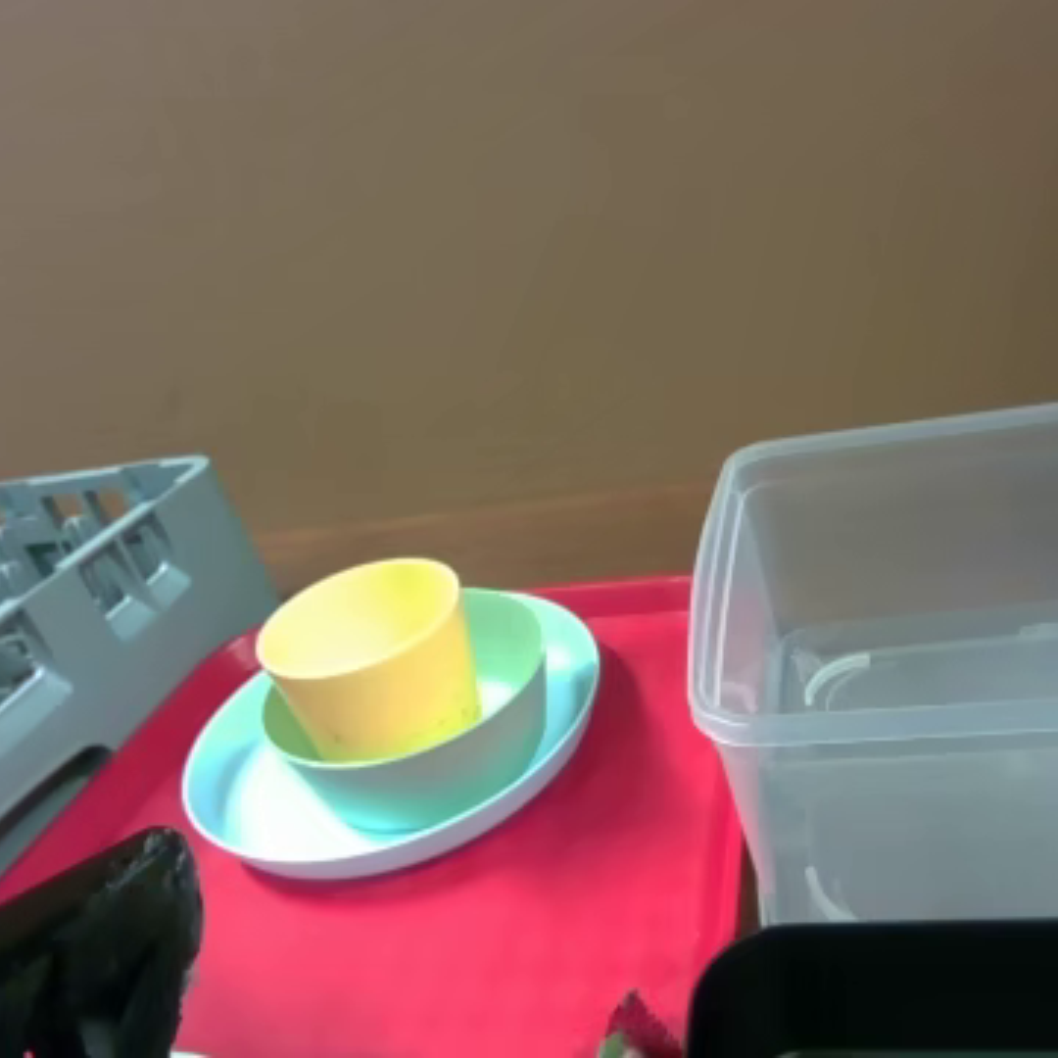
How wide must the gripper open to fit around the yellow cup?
0.065 m
